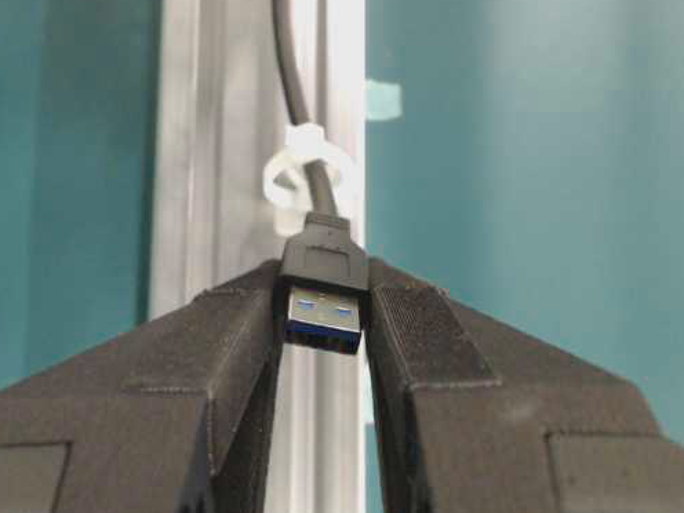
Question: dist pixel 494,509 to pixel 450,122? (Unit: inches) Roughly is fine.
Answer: 9 inches

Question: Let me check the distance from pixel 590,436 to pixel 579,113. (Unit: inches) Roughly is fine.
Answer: 9 inches

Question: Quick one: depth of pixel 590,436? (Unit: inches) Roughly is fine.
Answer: 3 inches

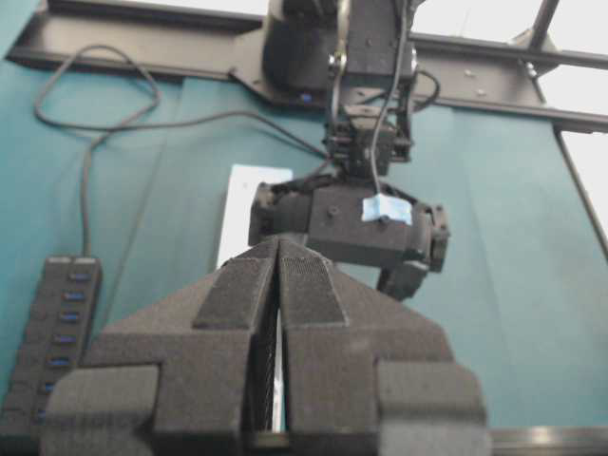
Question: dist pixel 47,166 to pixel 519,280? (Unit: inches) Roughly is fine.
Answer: 19 inches

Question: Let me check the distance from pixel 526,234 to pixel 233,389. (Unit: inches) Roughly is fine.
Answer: 23 inches

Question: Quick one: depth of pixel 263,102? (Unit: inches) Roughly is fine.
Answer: 29 inches

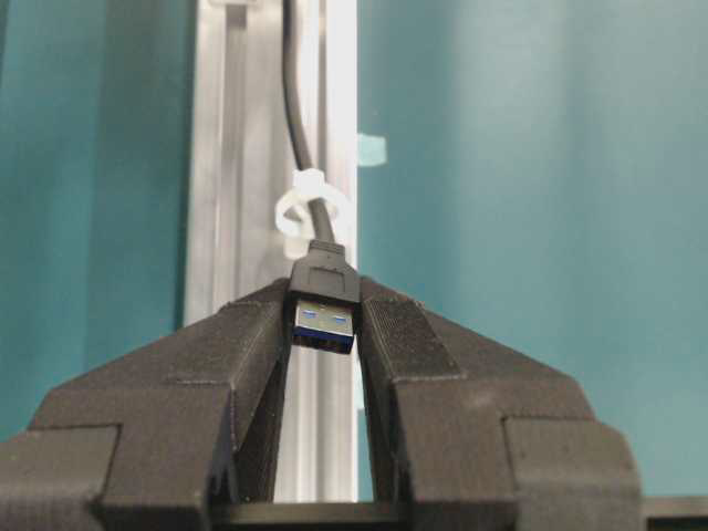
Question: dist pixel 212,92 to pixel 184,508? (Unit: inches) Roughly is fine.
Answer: 9 inches

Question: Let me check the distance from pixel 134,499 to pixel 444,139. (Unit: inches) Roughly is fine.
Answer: 9 inches

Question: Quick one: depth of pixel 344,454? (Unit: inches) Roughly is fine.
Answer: 10 inches

